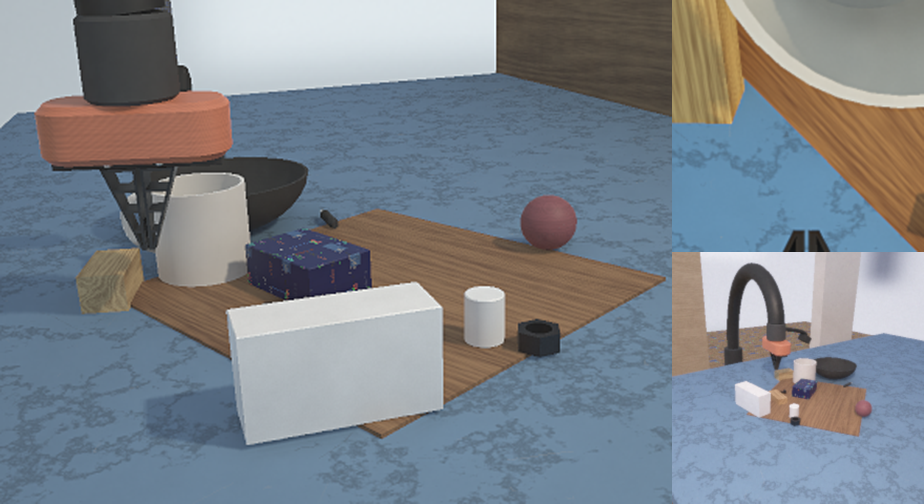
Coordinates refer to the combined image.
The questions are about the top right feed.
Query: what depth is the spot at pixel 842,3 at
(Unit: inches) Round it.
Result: Looks like 5 inches.
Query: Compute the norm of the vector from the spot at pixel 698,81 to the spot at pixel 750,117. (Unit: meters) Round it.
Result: Roughly 0.05 meters in a straight line.
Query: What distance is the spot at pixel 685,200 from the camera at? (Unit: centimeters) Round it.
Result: Roughly 21 centimeters from the viewpoint.
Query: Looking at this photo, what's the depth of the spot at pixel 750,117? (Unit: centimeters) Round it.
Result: 17 centimeters, roughly.
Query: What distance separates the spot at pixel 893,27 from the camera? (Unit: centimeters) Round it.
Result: I'd estimate 11 centimeters.
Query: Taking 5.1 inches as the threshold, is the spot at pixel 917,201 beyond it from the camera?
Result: yep
